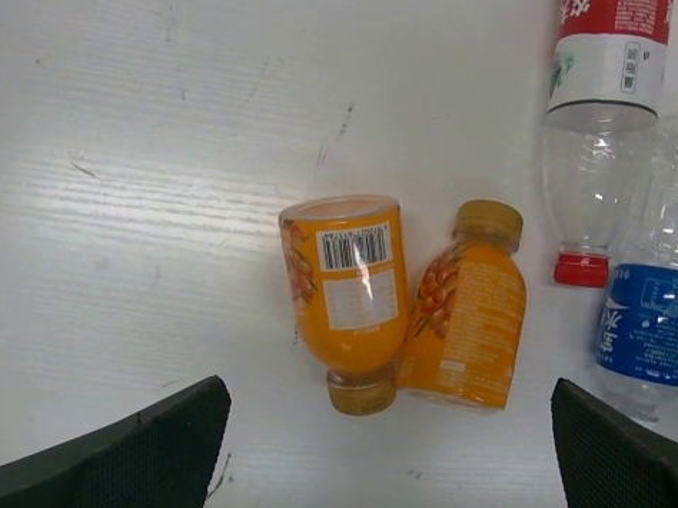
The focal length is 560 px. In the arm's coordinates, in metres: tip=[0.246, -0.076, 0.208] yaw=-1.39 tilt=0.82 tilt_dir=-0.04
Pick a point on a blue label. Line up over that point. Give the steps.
Blue label: at (658, 305)
Where the gripper would land: (334, 334)
Error right in the image ≈ 0.190 m
Error up in the image ≈ 0.014 m
Image right, in the arm's axes = (cos(yaw), sin(yaw)) = (cos(-1.39), sin(-1.39)) = (0.180, -0.984)
Image up, in the arm's axes = (-sin(yaw), cos(yaw)) = (0.984, 0.180)
Move = error right · image right + error up · image up = 0.190 · (0.180, -0.984) + 0.014 · (0.984, 0.180) = (0.048, -0.184) m
Target = tip + move = (0.246, -0.076) + (0.048, -0.184) = (0.294, -0.260) m
Length of the move = √(0.048² + (-0.184)²) = 0.190 m
Lined up before moving (within 0.02 m)? 0.190 ≥ 0.02, so no
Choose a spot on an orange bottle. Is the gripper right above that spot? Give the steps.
Orange bottle: at (471, 301)
Where the gripper would land: (334, 334)
Error right in the image ≈ 0.071 m
Error up in the image ≈ 0.016 m
Image right, in the arm's axes = (cos(yaw), sin(yaw)) = (cos(-1.39), sin(-1.39)) = (0.180, -0.984)
Image up, in the arm's axes = (-sin(yaw), cos(yaw)) = (0.984, 0.180)
Move = error right · image right + error up · image up = 0.071 · (0.180, -0.984) + 0.016 · (0.984, 0.180) = (0.029, -0.067) m
Target = tip + move = (0.246, -0.076) + (0.029, -0.067) = (0.275, -0.143) m
Length of the move = √(0.029² + (-0.067)²) = 0.073 m
Lined up (within 0.02 m)? 0.073 ≥ 0.02, so no
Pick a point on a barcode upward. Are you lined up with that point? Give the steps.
Barcode upward: at (354, 248)
Where the gripper would land: (334, 334)
Error right in the image ≈ 0.009 m
Error up in the image ≈ 0.042 m
Image right, in the arm's axes = (cos(yaw), sin(yaw)) = (cos(-1.39), sin(-1.39)) = (0.180, -0.984)
Image up, in the arm's axes = (-sin(yaw), cos(yaw)) = (0.984, 0.180)
Move = error right · image right + error up · image up = 0.009 · (0.180, -0.984) + 0.042 · (0.984, 0.180) = (0.043, -0.001) m
Target = tip + move = (0.246, -0.076) + (0.043, -0.001) = (0.289, -0.077) m
Length of the move = √(0.043² + (-0.001)²) = 0.043 m
Lined up (within 0.02 m)? 0.043 ≥ 0.02, so no
